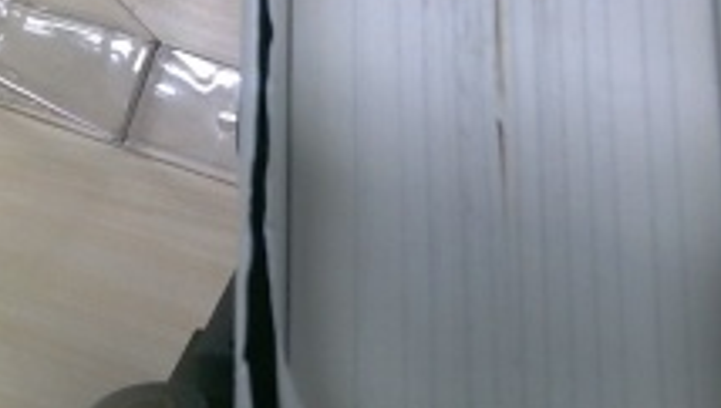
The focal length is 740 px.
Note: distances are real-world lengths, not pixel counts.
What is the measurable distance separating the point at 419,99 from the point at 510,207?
1.3 centimetres

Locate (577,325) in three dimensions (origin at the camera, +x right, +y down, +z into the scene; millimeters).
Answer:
(20, 11, 67)

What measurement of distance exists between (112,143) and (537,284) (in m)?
0.277

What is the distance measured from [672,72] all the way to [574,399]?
32 millimetres

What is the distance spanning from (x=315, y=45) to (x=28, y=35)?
0.953ft

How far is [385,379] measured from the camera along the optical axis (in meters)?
0.068

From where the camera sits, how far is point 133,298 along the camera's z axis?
12.15 inches

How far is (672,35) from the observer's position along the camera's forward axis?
0.228 feet

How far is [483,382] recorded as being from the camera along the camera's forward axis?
67 mm

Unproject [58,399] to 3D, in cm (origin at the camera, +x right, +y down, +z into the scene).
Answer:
(-12.7, 8.3, 30.8)

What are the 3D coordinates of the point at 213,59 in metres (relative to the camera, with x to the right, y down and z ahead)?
(-0.061, -0.060, 0.313)

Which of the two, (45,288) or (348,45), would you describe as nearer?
(348,45)

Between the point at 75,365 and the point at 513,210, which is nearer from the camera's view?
the point at 513,210

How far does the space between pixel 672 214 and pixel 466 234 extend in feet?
0.063

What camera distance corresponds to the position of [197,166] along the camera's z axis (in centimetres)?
31.0

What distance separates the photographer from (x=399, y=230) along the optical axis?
0.069m

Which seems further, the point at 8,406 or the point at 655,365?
the point at 8,406

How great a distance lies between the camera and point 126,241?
311 millimetres

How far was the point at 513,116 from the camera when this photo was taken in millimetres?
70

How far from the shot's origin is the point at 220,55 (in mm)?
313
